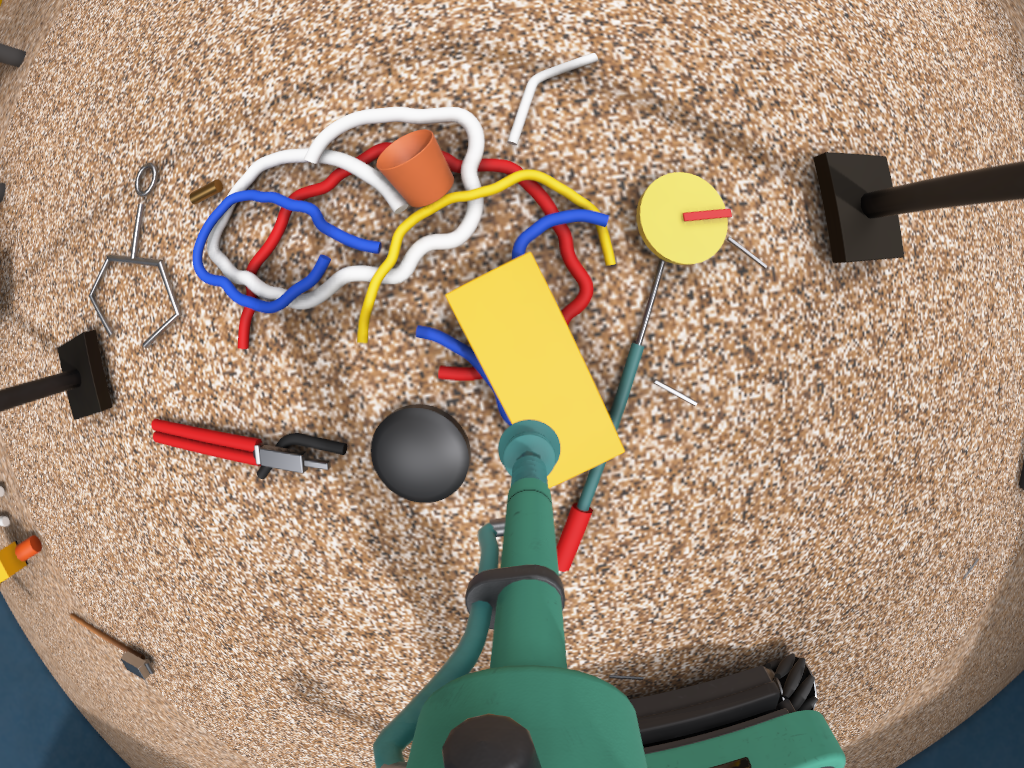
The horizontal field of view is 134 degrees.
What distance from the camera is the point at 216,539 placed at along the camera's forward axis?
0.590m

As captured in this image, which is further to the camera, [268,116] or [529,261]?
[268,116]

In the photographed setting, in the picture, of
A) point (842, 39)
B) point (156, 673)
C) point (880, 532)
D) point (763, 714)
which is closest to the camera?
point (842, 39)

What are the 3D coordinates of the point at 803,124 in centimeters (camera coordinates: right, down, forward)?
(38.5, -34.3, 41.8)

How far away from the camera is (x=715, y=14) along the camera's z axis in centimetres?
39.3

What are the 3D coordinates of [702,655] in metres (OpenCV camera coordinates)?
(0.319, 0.455, 0.590)

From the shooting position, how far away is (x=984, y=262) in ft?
1.390

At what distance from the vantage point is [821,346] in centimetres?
47.9

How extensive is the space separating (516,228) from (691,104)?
27.3 cm

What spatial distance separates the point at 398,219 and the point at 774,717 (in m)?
0.872

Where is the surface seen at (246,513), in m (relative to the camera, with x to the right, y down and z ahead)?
(-0.410, 0.200, 0.573)

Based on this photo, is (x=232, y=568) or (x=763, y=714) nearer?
(x=763, y=714)

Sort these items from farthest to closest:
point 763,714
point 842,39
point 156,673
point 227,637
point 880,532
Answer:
1. point 156,673
2. point 227,637
3. point 880,532
4. point 763,714
5. point 842,39

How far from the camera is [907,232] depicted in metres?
0.434

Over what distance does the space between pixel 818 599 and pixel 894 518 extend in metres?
0.194

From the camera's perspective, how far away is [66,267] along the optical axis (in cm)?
50.5

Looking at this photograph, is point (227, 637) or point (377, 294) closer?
point (377, 294)

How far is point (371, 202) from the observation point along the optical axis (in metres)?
0.473

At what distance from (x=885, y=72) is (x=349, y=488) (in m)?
1.032

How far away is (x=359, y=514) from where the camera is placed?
558 mm

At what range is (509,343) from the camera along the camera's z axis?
40.9cm

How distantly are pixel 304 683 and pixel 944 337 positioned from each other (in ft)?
4.279

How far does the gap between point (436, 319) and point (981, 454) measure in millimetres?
1027
